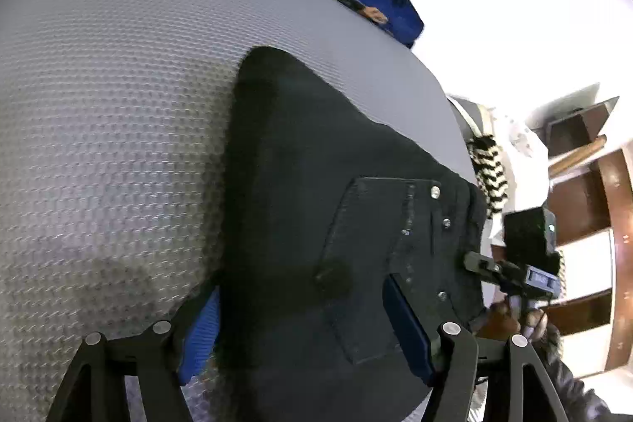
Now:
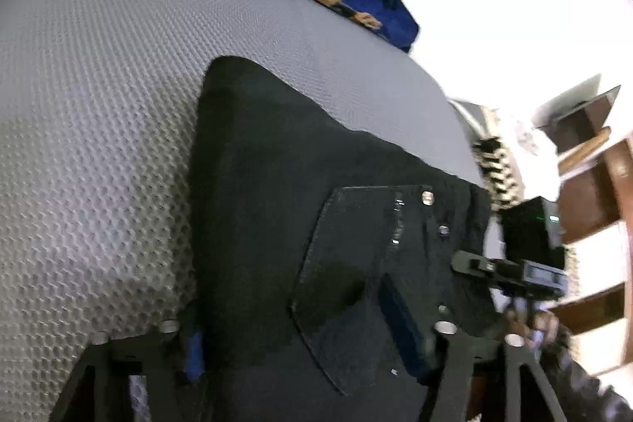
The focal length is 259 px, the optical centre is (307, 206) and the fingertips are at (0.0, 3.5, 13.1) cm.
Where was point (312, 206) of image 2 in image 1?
[335, 193]
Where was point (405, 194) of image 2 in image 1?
[417, 188]
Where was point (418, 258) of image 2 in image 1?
[425, 249]
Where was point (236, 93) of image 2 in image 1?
[276, 83]
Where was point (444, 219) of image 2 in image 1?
[447, 213]
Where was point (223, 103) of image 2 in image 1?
[263, 92]
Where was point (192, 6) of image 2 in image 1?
out of view
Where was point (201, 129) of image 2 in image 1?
[234, 116]
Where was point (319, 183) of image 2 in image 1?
[342, 173]
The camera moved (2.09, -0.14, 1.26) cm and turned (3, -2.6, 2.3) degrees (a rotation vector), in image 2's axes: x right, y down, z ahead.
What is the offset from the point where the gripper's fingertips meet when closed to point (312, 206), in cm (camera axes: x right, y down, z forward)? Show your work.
Same point in image 1: (335, 193)
Lens distortion: small
Corrected for the turn = (335, 193) rotated by (-3, 2.6, -2.3) degrees = (347, 205)
Disparity in x = 347 - 312 = 35 px
Pixels from centre = 347 - 307 = 40 px
Depth = (focal length * move right - pixels from centre * move ahead) / disparity = (259 * 2.09 - 40 * 1.26) / 35 = (541.31 - 50.4) / 35 = 490.91 / 35 = 14.0 cm
Right of the camera = (x - centre x) * depth / focal length = (312 - 307) * 14.0 / 259 = 0.3 cm
Down from the camera = (y - centre y) * depth / focal length = (206 - 206) * 14.0 / 259 = 0.0 cm
Offset = (right, down, depth) - fingertips = (0.3, 0.0, 14.0) - (0.0, 3.5, 13.1) = (0.3, -3.5, 0.9) cm
Between the fingers? no
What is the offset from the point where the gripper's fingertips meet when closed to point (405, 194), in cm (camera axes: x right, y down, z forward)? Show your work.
Same point in image 1: (417, 188)
Lens distortion: too large to triangulate
Estimated depth ≈ 18.0 cm
Right of the camera ≈ 7.2 cm
Down from the camera ≈ -0.9 cm
Offset = (right, down, depth) - fingertips = (7.2, -0.9, 18.0) - (0.0, 3.5, 13.1) = (7.2, -4.4, 4.9) cm
Between the fingers? no
